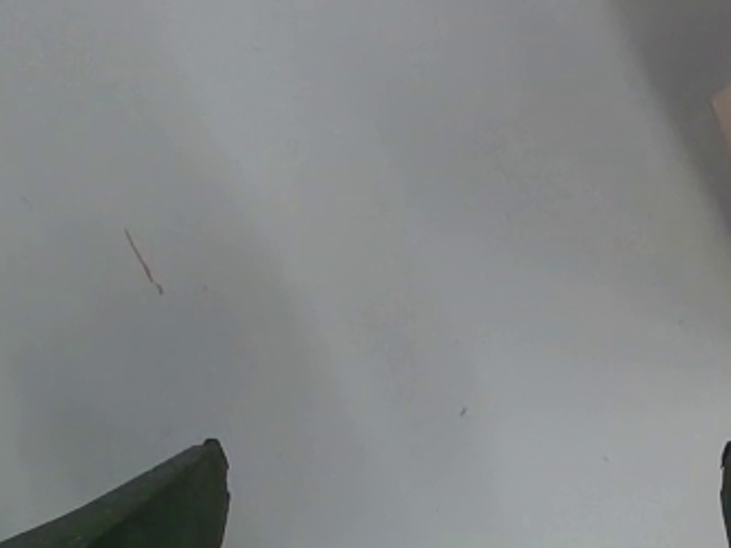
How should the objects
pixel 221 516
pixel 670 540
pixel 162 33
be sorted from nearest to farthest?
1. pixel 221 516
2. pixel 670 540
3. pixel 162 33

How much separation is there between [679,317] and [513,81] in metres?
0.108

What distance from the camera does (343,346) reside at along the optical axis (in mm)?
308

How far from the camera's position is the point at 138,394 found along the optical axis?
1.000ft

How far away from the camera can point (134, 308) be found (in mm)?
309

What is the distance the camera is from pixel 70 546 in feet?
0.331

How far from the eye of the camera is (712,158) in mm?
319

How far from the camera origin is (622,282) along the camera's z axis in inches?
12.28

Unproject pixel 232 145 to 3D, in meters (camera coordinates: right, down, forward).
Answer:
(-0.046, -0.045, 0.318)

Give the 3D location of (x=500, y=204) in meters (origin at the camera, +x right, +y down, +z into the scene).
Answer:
(0.050, -0.026, 0.316)

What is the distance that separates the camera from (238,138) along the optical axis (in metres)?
0.318

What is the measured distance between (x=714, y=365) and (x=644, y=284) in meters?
0.041

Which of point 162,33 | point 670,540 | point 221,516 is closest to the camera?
point 221,516

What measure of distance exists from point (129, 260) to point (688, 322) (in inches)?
8.03

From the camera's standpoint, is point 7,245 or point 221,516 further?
point 7,245

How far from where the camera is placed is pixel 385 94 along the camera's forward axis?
0.321 metres

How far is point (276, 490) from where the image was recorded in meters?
0.300

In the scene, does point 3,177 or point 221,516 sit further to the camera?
point 3,177

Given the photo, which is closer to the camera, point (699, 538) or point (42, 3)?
point (699, 538)

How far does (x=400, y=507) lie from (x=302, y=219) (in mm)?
109

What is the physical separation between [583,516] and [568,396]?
1.76 inches

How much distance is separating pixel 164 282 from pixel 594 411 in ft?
0.527

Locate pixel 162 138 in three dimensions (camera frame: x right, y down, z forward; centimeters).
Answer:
(-7.0, -4.7, 31.8)
